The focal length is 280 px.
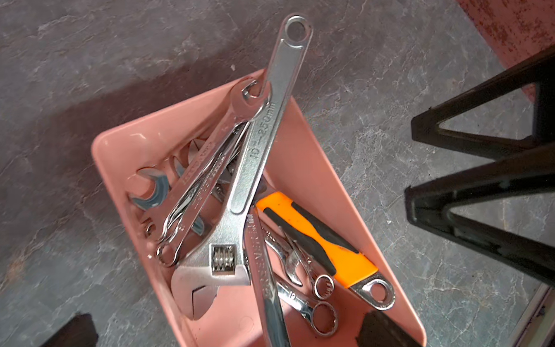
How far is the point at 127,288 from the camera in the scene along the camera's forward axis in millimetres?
219

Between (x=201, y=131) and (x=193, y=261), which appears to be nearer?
(x=193, y=261)

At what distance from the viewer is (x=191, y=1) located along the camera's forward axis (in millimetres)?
317

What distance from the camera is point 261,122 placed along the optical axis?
0.226m

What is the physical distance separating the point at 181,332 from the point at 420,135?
0.650 ft

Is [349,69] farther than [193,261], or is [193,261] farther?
[349,69]

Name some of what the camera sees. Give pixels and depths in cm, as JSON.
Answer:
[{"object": "orange wrench", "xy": [319, 240], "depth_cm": 23.5}, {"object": "big silver wrench", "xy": [247, 188], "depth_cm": 22.7}]

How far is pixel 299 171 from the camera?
0.833ft

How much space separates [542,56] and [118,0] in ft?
1.156

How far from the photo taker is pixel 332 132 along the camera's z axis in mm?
355

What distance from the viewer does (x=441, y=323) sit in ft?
1.146

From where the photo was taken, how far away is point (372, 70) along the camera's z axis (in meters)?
0.414

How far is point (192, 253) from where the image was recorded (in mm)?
223

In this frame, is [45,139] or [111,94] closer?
[45,139]

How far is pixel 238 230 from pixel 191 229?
5.1 centimetres

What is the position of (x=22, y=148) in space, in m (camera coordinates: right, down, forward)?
(-0.221, -0.021, 0.206)

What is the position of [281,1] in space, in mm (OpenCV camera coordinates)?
(3, -216, 377)

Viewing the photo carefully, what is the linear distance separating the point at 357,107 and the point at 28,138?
14.39 inches
